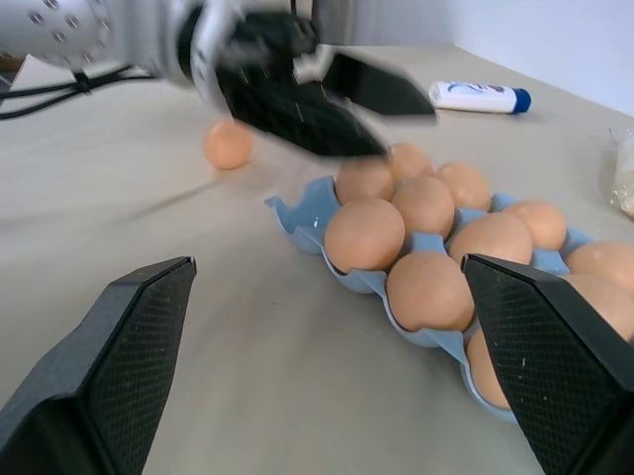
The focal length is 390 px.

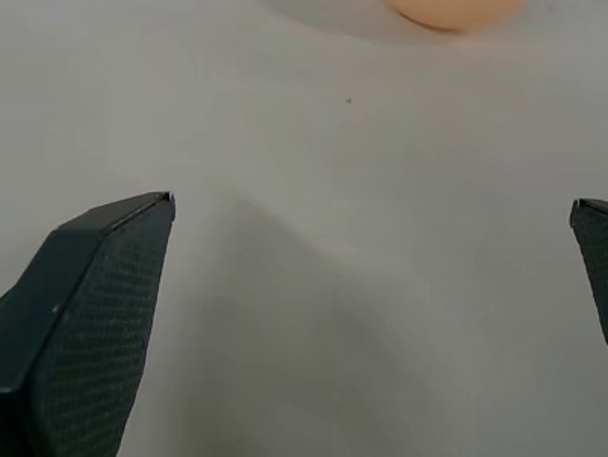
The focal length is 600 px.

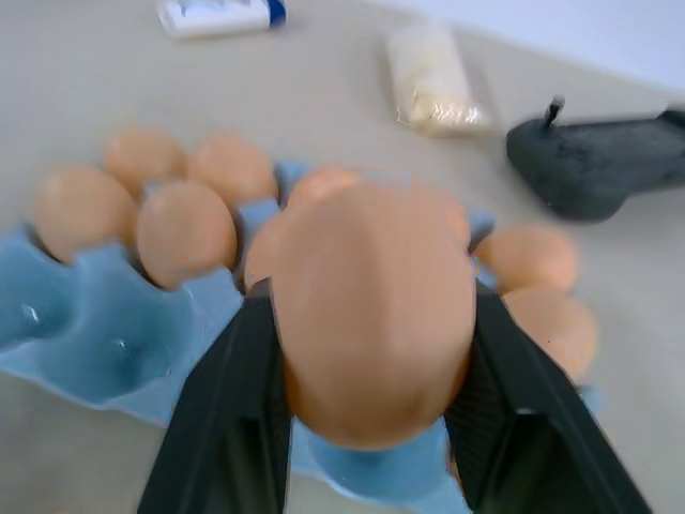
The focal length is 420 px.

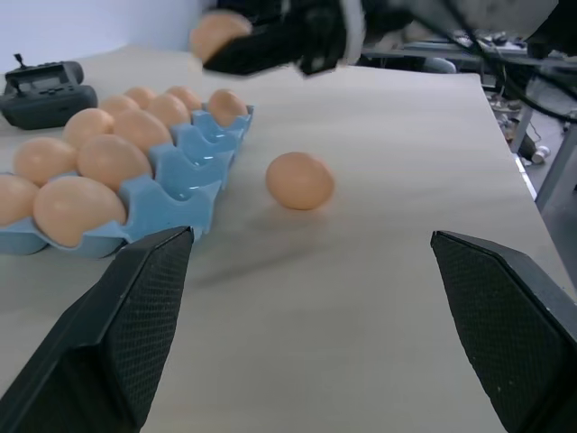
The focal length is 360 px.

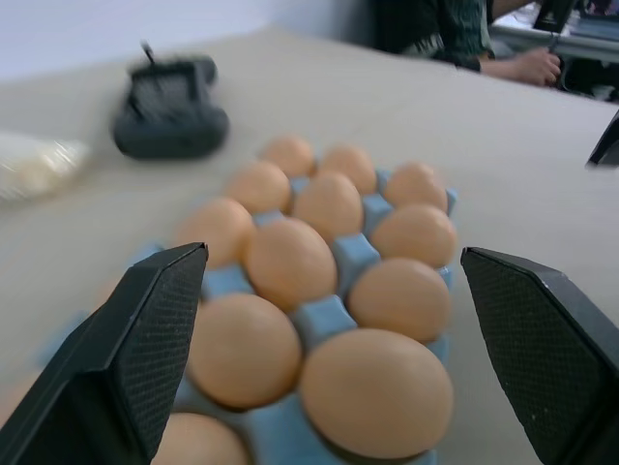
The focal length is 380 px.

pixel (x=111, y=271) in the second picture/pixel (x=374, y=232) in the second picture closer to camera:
pixel (x=111, y=271) in the second picture
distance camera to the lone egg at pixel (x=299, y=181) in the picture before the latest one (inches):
9.5
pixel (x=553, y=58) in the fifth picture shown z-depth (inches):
33.6
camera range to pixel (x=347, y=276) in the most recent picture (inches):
7.2
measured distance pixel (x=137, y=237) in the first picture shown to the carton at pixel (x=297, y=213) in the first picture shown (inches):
4.2
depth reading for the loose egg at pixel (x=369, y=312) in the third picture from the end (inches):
2.4
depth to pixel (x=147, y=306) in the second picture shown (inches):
3.5
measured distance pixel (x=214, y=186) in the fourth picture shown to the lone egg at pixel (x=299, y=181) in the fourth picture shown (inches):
2.3
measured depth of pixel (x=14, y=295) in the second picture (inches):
2.6
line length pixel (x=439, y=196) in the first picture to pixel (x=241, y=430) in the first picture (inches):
6.7
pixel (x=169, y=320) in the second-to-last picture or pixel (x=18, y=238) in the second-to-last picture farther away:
pixel (x=18, y=238) in the second-to-last picture
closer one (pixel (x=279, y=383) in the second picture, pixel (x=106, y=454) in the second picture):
pixel (x=106, y=454) in the second picture
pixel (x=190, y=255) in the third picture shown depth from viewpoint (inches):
7.1
